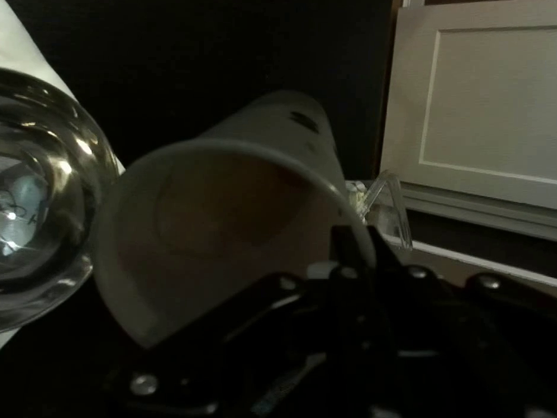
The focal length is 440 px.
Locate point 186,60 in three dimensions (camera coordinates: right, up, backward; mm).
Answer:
(-68, 111, -325)

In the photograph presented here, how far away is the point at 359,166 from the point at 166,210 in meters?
0.41

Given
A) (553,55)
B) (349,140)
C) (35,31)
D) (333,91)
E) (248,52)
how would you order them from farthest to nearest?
(553,55)
(349,140)
(333,91)
(248,52)
(35,31)

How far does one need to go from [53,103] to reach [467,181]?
1.92 m

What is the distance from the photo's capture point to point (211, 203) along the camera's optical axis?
23.2 cm

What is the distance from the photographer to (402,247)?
1.938 ft

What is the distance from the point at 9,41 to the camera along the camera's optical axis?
228mm

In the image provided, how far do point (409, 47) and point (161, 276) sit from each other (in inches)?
78.09

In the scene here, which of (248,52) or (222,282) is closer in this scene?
(222,282)

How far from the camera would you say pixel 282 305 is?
0.364 feet

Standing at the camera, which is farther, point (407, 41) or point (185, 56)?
point (407, 41)

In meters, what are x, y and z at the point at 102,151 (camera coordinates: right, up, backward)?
(-0.090, 0.030, -0.223)

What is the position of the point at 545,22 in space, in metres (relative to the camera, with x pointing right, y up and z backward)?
(0.980, 0.687, -1.617)

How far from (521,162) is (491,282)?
186.9 cm

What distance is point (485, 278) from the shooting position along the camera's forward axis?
0.12 meters

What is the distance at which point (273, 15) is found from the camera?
0.39 meters

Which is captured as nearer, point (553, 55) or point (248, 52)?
point (248, 52)

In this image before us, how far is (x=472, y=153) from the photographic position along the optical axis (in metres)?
1.85

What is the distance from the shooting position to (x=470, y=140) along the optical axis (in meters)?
1.85

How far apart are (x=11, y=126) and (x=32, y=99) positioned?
0.059 feet

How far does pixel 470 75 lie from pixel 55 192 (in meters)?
1.89

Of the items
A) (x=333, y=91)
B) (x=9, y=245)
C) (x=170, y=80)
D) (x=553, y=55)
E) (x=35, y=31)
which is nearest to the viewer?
(x=9, y=245)

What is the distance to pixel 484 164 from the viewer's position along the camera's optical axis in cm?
183.4
